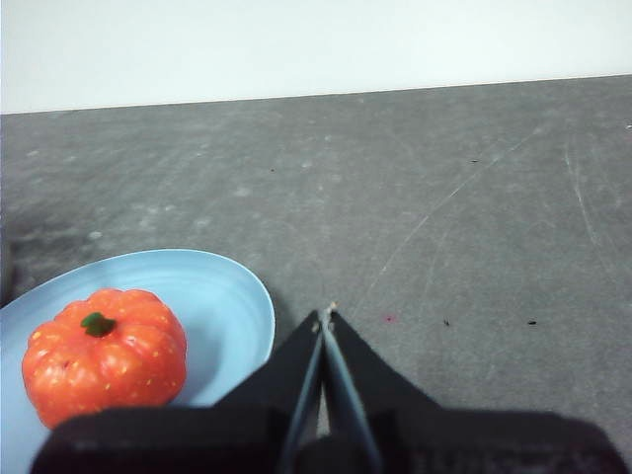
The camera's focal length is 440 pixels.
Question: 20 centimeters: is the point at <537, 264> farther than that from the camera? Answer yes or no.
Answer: Yes.

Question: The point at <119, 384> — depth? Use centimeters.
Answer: 21.2 centimeters.

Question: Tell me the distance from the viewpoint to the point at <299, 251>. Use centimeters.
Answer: 37.3 centimeters.

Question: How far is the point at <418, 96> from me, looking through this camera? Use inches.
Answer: 26.9 inches.

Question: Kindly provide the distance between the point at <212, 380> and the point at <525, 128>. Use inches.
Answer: 18.2 inches.

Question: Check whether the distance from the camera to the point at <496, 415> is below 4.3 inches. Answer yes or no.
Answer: Yes.

